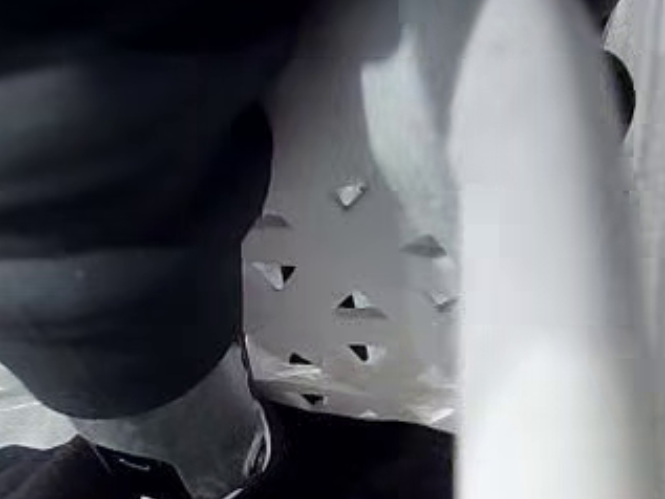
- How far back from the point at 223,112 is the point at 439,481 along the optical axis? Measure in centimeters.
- 5.2 centimetres
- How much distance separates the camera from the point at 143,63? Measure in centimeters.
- 5.0 centimetres
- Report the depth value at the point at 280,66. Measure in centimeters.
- 5.8 centimetres
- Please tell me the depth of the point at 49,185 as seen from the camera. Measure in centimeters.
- 5.2 centimetres
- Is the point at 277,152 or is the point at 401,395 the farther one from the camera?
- the point at 401,395
